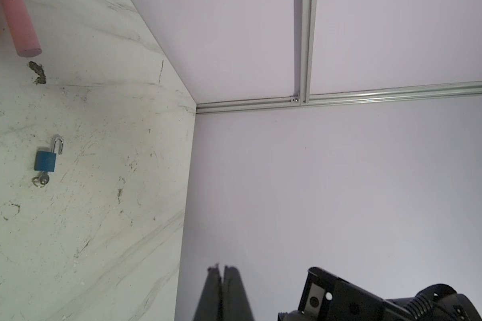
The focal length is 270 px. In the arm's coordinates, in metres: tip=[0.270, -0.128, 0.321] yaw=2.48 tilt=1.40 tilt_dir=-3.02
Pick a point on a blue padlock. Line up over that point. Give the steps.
Blue padlock: at (45, 161)
Spot straight below the gripper: left of the picture
Offset right in the picture ≈ 0.195 m
Offset up in the picture ≈ 0.095 m
Picture right, in the arm's axes = (cos(yaw), sin(yaw)) = (cos(2.48), sin(2.48)) = (-0.789, 0.614)
Picture up, in the arm's axes = (-sin(yaw), cos(yaw)) = (-0.614, -0.789)
Move = offset right × picture right + offset up × picture up = 0.195 × (-0.789, 0.614) + 0.095 × (-0.614, -0.789) = (-0.212, 0.045) m
Goal = tip + move = (0.270, -0.128) + (-0.212, 0.045) = (0.058, -0.083) m
Length of the move = √((-0.212)² + 0.045²) = 0.217 m
Lined up already (within 0.02 m)? 0.217 ≥ 0.02, so no
